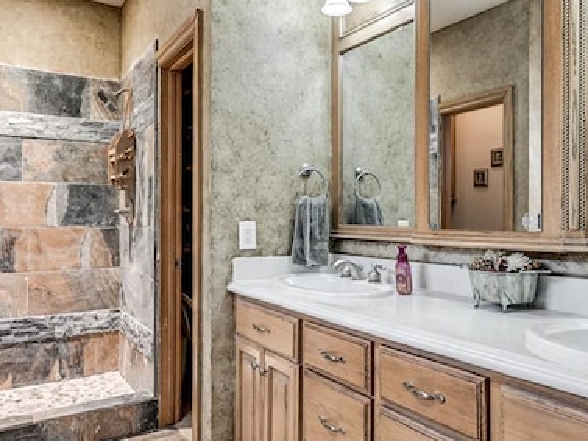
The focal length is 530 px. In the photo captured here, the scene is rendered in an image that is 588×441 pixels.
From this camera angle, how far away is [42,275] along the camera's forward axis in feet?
12.4

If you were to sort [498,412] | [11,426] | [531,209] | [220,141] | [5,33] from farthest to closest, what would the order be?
[5,33] > [11,426] > [220,141] > [531,209] > [498,412]

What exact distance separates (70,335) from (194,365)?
5.73 ft

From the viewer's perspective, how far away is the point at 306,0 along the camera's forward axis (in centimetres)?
251

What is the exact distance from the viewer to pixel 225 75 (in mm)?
2292

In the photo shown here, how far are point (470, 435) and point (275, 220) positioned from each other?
57.0 inches

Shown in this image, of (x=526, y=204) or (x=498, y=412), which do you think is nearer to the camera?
(x=498, y=412)

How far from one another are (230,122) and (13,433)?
73.6 inches

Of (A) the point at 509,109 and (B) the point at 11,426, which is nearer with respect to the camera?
(A) the point at 509,109

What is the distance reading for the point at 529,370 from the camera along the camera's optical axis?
3.27 feet

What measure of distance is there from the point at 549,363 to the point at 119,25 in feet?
12.9

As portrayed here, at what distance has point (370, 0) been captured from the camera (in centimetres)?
232

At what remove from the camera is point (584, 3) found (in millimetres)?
1410

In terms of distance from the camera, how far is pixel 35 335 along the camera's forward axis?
374cm

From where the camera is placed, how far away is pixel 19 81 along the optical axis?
12.3 feet

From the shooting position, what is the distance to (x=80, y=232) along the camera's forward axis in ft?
12.8

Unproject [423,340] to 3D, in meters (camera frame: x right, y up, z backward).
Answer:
(0.31, -0.29, -1.25)

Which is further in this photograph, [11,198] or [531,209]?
[11,198]

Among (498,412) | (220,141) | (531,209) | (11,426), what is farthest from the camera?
(11,426)

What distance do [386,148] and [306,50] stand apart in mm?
644

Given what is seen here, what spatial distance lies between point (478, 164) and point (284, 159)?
97cm

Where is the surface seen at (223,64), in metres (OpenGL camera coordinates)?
(-0.29, 0.66, -2.29)

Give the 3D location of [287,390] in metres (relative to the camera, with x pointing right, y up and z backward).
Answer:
(-0.02, -0.60, -1.89)
